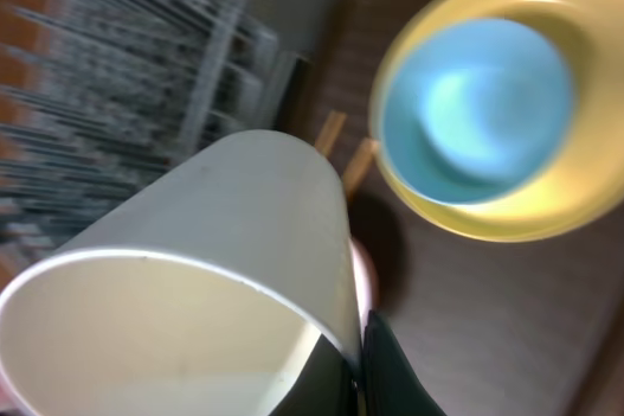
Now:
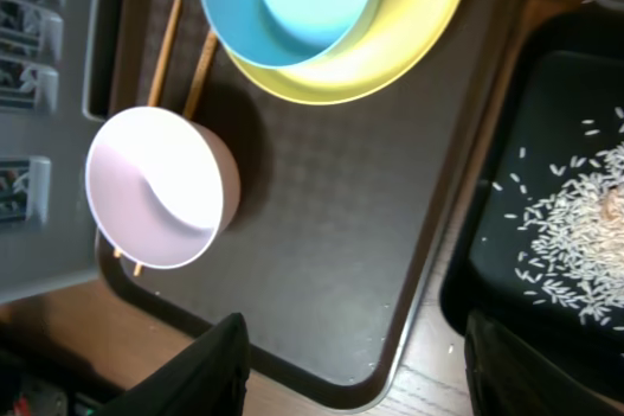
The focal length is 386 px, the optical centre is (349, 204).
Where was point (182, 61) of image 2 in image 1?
[336, 167]
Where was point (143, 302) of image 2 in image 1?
hidden
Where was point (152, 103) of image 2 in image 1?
hidden
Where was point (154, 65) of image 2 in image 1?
hidden
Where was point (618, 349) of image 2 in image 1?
out of view
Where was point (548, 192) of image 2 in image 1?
out of view
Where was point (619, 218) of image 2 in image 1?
out of view
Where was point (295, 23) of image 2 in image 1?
[458, 154]
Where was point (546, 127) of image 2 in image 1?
out of view
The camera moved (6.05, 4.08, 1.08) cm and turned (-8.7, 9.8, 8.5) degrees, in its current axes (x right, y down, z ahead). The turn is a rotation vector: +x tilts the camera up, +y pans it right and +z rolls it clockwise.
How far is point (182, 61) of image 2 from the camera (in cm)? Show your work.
In image 1: (336, 167)
Lens distortion: small
With the camera's turn undone = (336, 167) rotated by (8.7, -9.8, -8.5) degrees = (258, 113)
Disparity in x = 258 - 182 = 76 px
Pixels from centre = 258 - 349 = -91 px
Depth = (focal length * move right - pixels from centre * move ahead) / disparity = (386 * 6.05 - (-91) * 1.08) / 76 = (2335.3 - (-98.28)) / 76 = 2433.58 / 76 = 32.0 cm
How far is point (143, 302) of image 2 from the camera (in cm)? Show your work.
In image 1: hidden, so can't triangulate
Estimated depth ~ 36.1 cm
